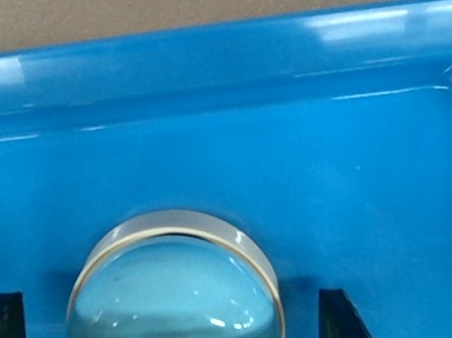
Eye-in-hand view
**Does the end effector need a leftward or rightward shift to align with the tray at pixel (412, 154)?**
Right

